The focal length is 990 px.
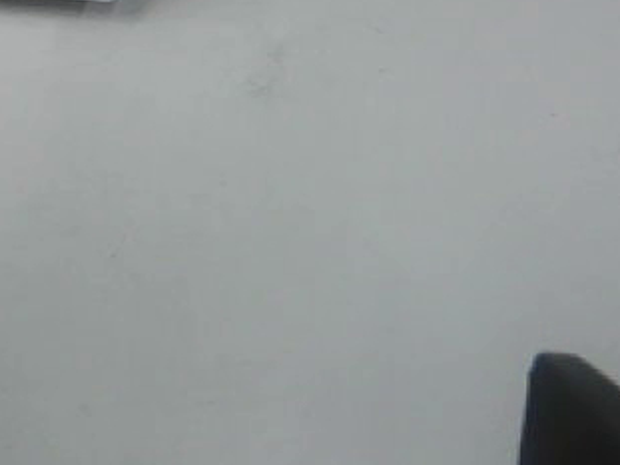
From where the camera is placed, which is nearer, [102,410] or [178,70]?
[102,410]

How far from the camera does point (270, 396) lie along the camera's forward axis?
0.387m

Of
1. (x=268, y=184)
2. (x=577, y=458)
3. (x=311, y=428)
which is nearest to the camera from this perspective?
(x=577, y=458)

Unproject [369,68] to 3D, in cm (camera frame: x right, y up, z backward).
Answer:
(3.1, 8.4, -50.9)

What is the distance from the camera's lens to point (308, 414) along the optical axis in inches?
15.10

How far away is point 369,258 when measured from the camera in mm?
432

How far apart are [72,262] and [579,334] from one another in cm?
21.1

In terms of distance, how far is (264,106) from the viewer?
1.601 ft

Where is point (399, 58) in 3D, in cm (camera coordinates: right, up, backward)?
(4.7, 9.0, -51.5)

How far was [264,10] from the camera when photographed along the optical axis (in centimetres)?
53.5

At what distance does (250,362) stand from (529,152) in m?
0.175

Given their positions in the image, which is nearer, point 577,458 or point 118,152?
point 577,458

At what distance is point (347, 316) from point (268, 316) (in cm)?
3.3

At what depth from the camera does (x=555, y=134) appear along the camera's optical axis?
0.485m

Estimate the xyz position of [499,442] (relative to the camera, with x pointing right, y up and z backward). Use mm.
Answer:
(69, -77, -381)

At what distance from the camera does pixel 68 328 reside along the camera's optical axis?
40.2 centimetres

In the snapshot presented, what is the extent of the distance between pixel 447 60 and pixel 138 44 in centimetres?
16.2

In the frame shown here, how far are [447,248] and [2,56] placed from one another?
24.8cm

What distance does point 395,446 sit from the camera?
37.7 cm

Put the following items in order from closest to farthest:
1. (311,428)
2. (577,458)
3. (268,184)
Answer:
(577,458)
(311,428)
(268,184)

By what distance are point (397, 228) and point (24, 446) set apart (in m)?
0.180

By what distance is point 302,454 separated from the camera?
373 millimetres

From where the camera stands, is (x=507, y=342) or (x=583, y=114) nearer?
(x=507, y=342)
